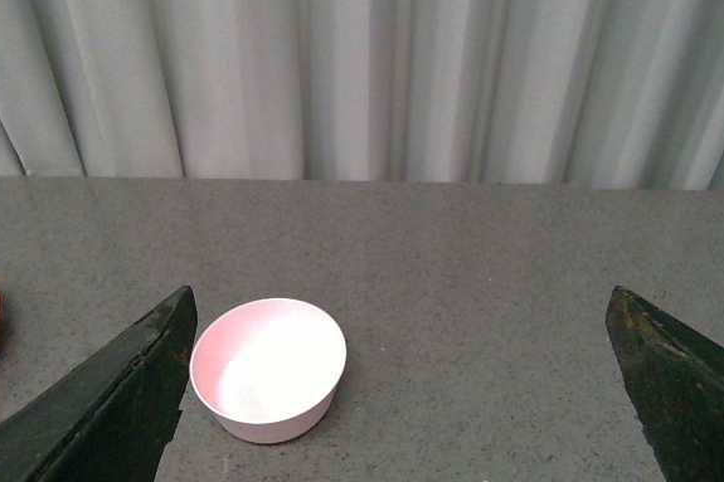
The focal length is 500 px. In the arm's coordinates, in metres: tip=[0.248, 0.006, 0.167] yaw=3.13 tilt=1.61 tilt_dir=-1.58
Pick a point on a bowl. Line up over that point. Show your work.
Bowl: at (267, 363)
Going straight down, the gripper lands: below the picture
Gap right in the picture ≈ -0.087 m
Gap up in the picture ≈ 0.239 m
Picture right, in the arm's axes = (cos(yaw), sin(yaw)) = (cos(3.13), sin(3.13)) = (-1.000, 0.012)
Picture up, in the arm's axes = (-sin(yaw), cos(yaw)) = (-0.012, -1.000)
Move = gap right × picture right + gap up × picture up = -0.087 × (-1.000, 0.012) + 0.239 × (-0.012, -1.000) = (0.084, -0.240) m
New position = tip + move = (0.248, 0.006) + (0.084, -0.240) = (0.332, -0.234) m
Distance to move = √(0.084² + (-0.240)²) = 0.254 m
Lined up before moving (within 0.02 m)? 0.254 ≥ 0.02, so no
